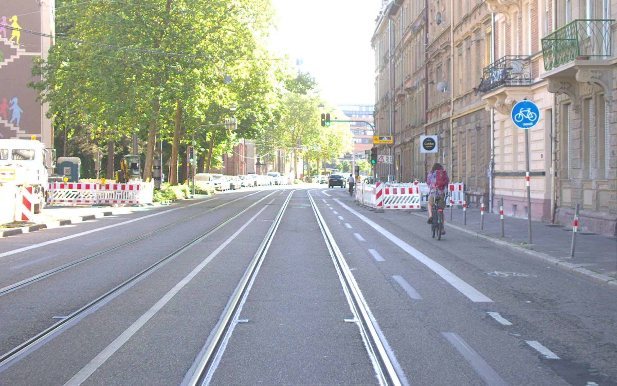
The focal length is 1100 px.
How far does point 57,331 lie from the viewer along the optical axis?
10599mm

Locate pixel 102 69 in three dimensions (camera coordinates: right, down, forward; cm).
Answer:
(-932, -544, 5047)

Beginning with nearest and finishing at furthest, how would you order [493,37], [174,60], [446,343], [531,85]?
[446,343] → [531,85] → [493,37] → [174,60]

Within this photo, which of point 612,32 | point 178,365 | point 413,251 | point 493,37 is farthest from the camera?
point 493,37

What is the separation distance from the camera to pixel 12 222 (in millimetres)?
30286

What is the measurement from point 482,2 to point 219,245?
27.1 metres

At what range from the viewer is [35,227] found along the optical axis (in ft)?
96.4

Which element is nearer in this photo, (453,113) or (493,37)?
(493,37)

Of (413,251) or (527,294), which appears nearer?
(527,294)

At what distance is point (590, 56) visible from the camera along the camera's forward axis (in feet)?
94.1

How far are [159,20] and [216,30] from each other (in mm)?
3388

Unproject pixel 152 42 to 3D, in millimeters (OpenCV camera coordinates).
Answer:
(-7127, -6711, 50979)

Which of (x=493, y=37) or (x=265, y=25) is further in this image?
(x=265, y=25)

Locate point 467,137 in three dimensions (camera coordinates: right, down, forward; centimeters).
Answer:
(753, -240, 5153)

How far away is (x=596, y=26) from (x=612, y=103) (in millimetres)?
2562

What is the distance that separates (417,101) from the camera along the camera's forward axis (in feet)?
252

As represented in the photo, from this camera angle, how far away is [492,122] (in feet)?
145

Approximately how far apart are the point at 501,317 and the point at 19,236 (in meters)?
17.0

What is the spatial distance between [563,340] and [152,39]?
4447 cm

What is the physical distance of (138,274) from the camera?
16663 millimetres

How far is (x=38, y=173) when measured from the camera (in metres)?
32.4

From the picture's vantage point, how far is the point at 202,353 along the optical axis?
31.2 feet

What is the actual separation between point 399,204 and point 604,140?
18.6m
